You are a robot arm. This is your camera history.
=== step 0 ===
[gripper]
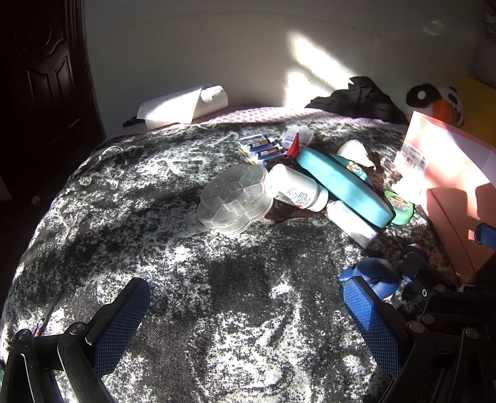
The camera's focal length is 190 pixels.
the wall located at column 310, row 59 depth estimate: 0.547 m
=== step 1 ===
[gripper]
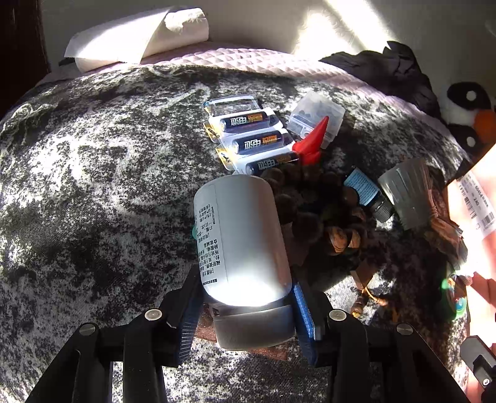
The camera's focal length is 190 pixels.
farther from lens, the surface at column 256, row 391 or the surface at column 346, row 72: the surface at column 346, row 72
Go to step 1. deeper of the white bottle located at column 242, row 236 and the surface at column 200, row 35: the surface at column 200, row 35
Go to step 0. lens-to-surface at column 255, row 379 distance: 0.195 m
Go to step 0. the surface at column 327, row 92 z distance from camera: 0.608 m
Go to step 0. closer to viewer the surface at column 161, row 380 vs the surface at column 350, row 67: the surface at column 161, row 380
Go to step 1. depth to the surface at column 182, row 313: 0.076 m
